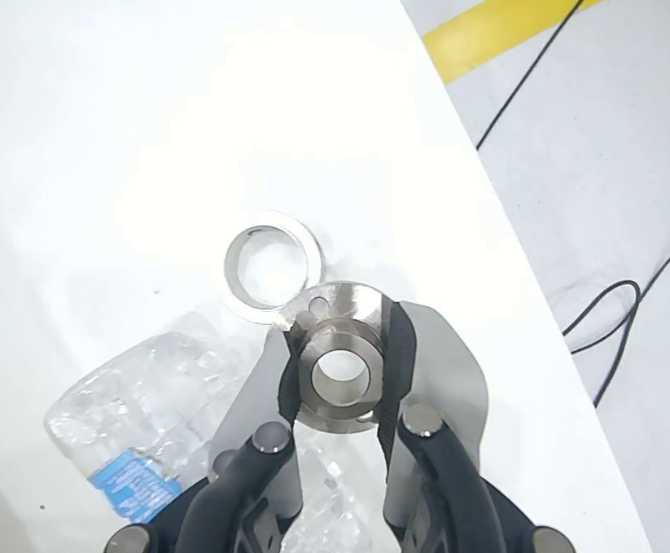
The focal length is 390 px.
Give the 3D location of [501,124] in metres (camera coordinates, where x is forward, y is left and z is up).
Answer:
(0.716, -0.300, 0.269)

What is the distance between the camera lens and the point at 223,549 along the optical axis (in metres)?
0.06

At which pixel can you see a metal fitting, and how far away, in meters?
[336,305], 0.125 meters

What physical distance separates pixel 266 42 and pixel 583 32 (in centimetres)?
77.6

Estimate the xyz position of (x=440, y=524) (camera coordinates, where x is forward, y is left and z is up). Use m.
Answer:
(0.067, -0.019, -0.046)

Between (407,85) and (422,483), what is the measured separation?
0.16 meters

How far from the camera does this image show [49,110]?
0.20m

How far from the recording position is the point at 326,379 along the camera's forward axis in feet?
0.40

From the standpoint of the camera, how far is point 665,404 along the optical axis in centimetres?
64.5

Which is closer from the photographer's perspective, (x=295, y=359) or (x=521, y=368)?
(x=295, y=359)

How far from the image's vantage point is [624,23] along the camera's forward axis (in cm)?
68.7

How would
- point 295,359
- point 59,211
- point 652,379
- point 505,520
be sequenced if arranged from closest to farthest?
point 505,520, point 295,359, point 59,211, point 652,379

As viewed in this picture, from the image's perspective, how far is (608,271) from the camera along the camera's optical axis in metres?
0.67

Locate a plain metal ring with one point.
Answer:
[233,270]

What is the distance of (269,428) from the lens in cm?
8.5

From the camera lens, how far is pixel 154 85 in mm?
193

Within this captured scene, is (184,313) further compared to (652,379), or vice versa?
(652,379)

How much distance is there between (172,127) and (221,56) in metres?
0.04

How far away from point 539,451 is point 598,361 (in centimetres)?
62.7

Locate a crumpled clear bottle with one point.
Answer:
(125,425)
